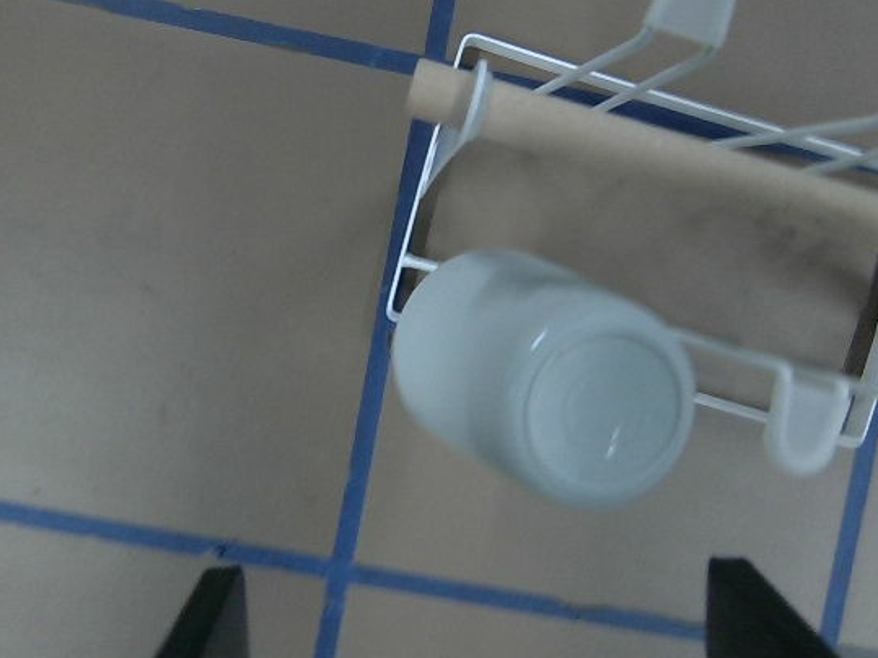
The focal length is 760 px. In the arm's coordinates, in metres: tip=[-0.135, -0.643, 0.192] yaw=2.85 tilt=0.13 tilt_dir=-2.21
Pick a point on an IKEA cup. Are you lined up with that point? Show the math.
IKEA cup: at (549, 378)
Going straight down, the gripper lands at: (425, 436)
Offset right in the image ≈ 0.025 m
Offset up in the image ≈ 0.040 m
Image right, in the arm's axes = (cos(yaw), sin(yaw)) = (cos(2.85), sin(2.85)) = (-0.958, 0.287)
Image up, in the arm's axes = (-sin(yaw), cos(yaw)) = (-0.287, -0.958)
Move = offset right · image right + offset up · image up = 0.025 · (-0.958, 0.287) + 0.040 · (-0.287, -0.958) = (-0.035, -0.031) m
Target = tip + move = (-0.135, -0.643) + (-0.035, -0.031) = (-0.170, -0.674) m
Distance to move = √((-0.035)² + (-0.031)²) = 0.047 m
Lined up (within 0.02 m)? 0.047 ≥ 0.02, so no
